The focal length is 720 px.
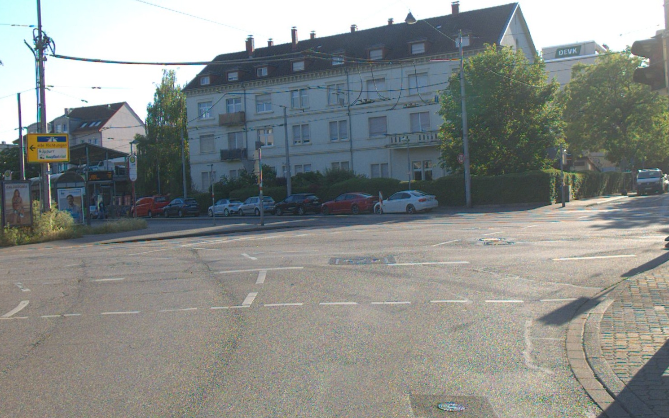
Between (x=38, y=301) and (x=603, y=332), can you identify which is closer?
(x=603, y=332)

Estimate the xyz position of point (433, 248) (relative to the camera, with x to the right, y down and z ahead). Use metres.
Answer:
(2.18, 0.82, 15.82)

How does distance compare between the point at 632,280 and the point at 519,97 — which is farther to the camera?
the point at 519,97

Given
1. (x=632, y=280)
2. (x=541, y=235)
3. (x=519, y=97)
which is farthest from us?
(x=519, y=97)

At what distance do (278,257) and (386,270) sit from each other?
3277mm

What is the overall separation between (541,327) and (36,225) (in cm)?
3035

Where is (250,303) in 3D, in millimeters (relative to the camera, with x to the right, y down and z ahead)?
(-1088, 1176, 9496)

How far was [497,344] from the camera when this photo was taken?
273 inches

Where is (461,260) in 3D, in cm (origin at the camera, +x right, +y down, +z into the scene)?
(235, 91, 1340)

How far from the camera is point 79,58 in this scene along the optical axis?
1276 inches

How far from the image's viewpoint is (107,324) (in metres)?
8.62

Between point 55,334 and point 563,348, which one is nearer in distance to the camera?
point 563,348

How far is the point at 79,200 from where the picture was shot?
38.9m

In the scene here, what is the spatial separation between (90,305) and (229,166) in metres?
69.8

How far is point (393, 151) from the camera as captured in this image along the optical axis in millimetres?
69527

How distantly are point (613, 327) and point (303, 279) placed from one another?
17.7 ft

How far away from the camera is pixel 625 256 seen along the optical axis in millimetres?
13295

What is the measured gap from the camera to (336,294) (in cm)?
994

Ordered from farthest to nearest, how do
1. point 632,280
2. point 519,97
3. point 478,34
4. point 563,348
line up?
1. point 478,34
2. point 519,97
3. point 632,280
4. point 563,348

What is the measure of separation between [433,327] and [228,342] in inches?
84.1

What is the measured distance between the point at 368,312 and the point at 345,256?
242 inches

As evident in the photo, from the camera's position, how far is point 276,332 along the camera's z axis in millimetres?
7607

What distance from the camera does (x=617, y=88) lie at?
77446 mm
